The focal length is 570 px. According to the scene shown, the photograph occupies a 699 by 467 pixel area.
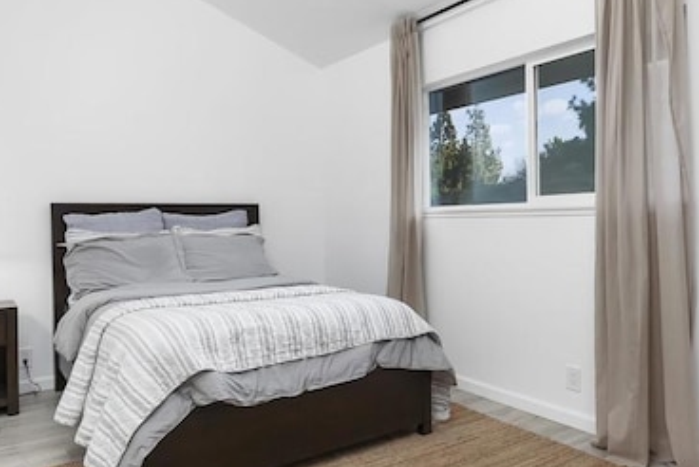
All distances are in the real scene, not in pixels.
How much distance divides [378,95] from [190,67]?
1369 millimetres

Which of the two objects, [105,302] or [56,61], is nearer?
[105,302]

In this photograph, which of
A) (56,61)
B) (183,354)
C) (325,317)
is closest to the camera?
(183,354)

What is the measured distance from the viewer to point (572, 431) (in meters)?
2.78

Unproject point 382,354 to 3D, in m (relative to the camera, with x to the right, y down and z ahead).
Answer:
(0.15, 0.53, 2.52)

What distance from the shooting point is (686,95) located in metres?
2.32

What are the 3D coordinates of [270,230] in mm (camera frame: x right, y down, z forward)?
(-620, -24, 4501)

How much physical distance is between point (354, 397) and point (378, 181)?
1.97 meters

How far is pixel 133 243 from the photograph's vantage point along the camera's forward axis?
134 inches

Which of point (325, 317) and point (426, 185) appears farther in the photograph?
point (426, 185)

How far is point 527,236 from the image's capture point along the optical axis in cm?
306

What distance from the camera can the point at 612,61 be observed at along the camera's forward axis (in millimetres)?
2495

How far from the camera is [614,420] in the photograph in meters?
2.48

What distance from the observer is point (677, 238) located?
230 cm

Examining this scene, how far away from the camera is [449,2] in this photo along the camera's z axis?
3.45 meters

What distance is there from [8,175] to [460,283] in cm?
281

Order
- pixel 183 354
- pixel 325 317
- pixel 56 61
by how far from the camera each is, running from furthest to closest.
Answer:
1. pixel 56 61
2. pixel 325 317
3. pixel 183 354

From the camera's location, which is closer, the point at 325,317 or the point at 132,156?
the point at 325,317

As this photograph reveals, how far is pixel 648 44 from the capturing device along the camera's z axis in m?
2.39

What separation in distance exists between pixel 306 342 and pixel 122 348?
2.27ft

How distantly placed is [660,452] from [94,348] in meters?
2.41

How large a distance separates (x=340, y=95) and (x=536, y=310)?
2.35 metres

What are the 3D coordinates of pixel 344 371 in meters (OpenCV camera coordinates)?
(-0.02, 0.58, 2.40)
